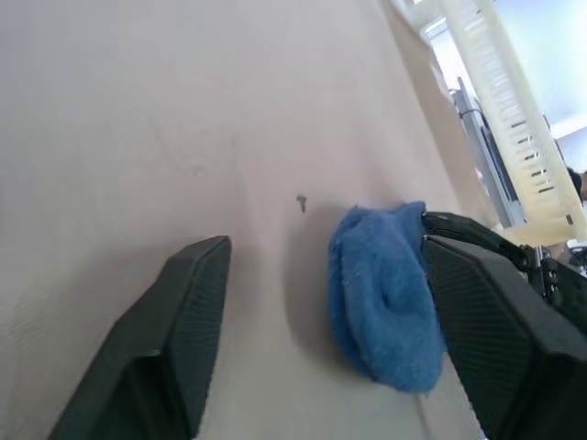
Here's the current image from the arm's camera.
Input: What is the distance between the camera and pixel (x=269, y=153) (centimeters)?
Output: 14.7 cm
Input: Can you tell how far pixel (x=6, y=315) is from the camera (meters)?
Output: 0.067 m
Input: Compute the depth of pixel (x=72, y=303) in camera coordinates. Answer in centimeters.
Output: 7.4 cm
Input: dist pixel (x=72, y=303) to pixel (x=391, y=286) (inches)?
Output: 4.4 in
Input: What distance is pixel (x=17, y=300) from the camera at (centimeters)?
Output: 6.8 cm
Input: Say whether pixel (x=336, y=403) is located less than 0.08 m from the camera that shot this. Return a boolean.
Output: false
